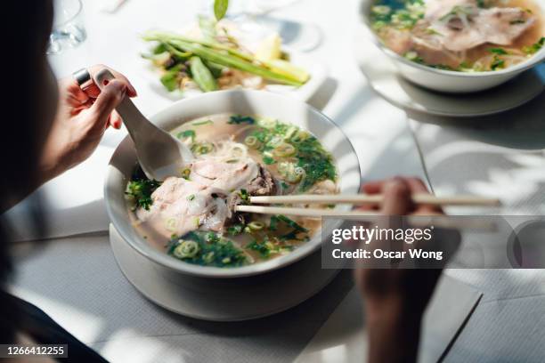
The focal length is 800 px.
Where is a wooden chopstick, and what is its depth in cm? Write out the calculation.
Location: (371, 216)
Endpoints: (236, 207), (496, 225)
Size in the image = sqrt((496 - 236)**2 + (225 - 207)**2) = 261 px
True size ~ 17.7 cm
Depth = focal length * true size / size in the image = 800 * 17.7 / 261 = 54.3 cm
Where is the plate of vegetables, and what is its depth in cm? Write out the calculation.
Location: (227, 60)
Endpoints: (143, 53), (325, 71)
Size in the image = sqrt((325 - 143)**2 + (71 - 53)**2) = 183 px
True size ~ 18.7 cm
Depth = focal length * true size / size in the image = 800 * 18.7 / 183 = 81.7 cm
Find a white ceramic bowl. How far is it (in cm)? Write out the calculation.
Location: (243, 108)
Endpoints: (108, 213), (341, 131)
Size in the image = sqrt((341 - 108)**2 + (213 - 131)**2) = 247 px
True size ~ 22.1 cm
Depth = focal length * true size / size in the image = 800 * 22.1 / 247 = 71.6 cm
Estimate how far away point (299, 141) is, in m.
0.744
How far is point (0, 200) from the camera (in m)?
0.473
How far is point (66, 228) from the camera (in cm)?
70.0
